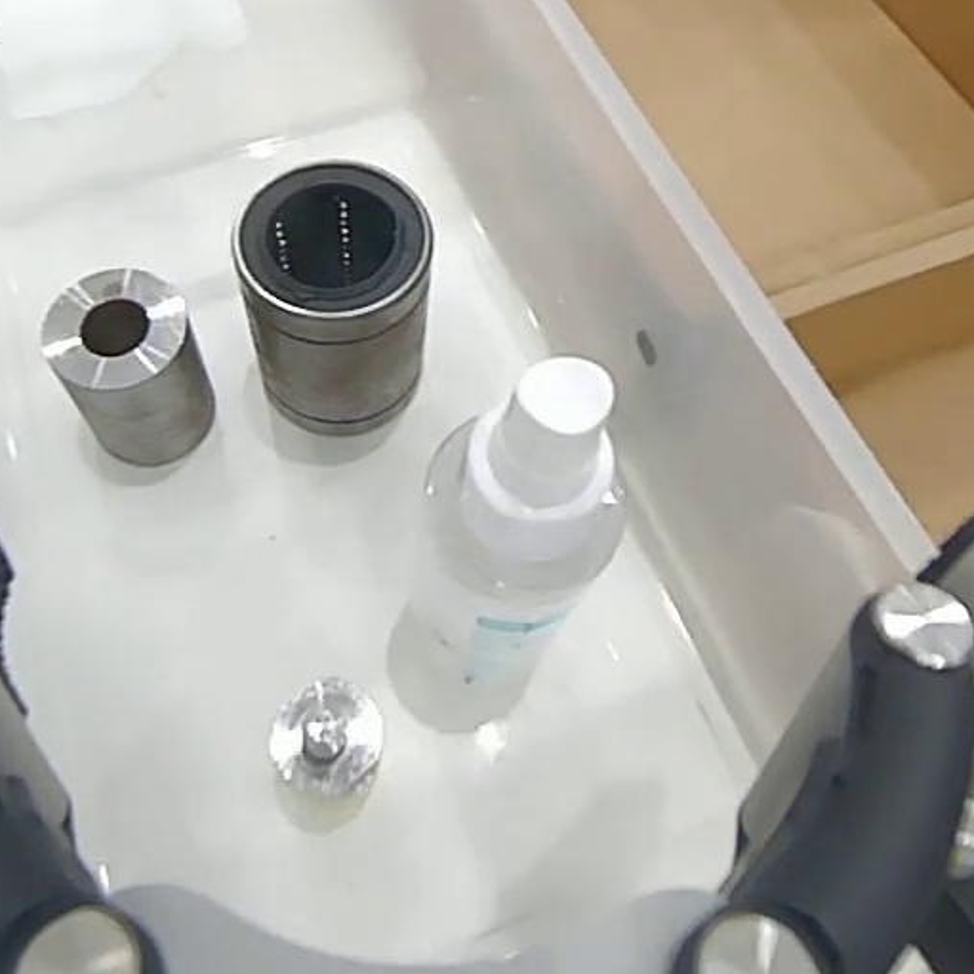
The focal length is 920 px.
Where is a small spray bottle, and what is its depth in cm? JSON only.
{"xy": [519, 532], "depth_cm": 15.9}
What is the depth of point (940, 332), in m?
0.291
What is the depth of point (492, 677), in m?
0.221
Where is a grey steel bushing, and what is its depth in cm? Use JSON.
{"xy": [128, 353], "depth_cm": 23.9}
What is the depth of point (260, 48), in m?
0.306
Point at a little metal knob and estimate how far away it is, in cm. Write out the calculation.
Position in the image: (324, 736)
Endpoints: (314, 794), (340, 677)
Apparent size = √((340 − 314)² + (794 − 677)²) = 120 px
Actual size ≈ 2.8 cm
Depth = focal length × actual size ÷ apparent size = 920 × 2.8 ÷ 120 = 21.5 cm
